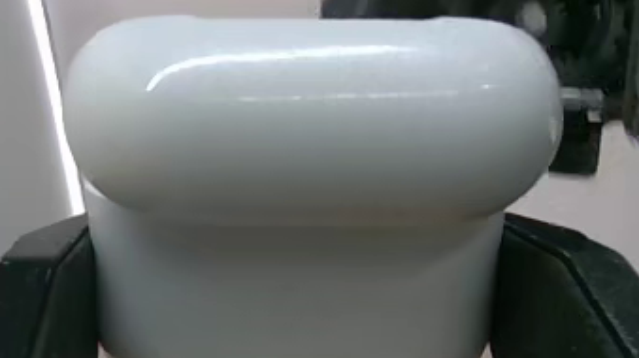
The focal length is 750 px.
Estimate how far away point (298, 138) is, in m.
0.072
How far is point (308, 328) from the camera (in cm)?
8.8
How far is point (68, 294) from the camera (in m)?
0.081
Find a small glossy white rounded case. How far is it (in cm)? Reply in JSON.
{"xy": [302, 181], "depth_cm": 7.4}
